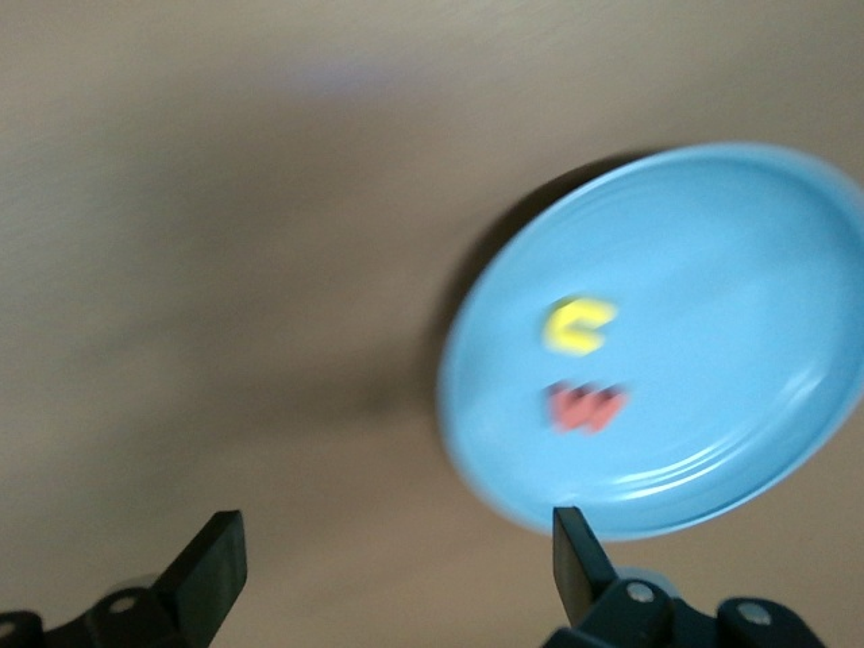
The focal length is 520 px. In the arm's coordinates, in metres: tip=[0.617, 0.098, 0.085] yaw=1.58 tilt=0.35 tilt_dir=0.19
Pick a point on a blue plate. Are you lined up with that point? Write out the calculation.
Blue plate: pixel (655, 351)
Where the gripper would land: (397, 371)
Gap right in the image ≈ 0.122 m
Gap up in the image ≈ 0.005 m
Image right, in the arm's axes = (cos(yaw), sin(yaw)) = (cos(1.58), sin(1.58)) = (-0.009, 1.000)
Image up, in the arm's axes = (-sin(yaw), cos(yaw)) = (-1.000, -0.009)
Move = gap right × image right + gap up × image up = 0.122 × (-0.009, 1.000) + 0.005 × (-1.000, -0.009) = (-0.006, 0.122) m
Goal = tip + move = (0.617, 0.098) + (-0.006, 0.122) = (0.611, 0.220) m
Length of the move = √((-0.006)² + 0.122²) = 0.122 m
Lined up (within 0.02 m)? 0.122 ≥ 0.02, so no
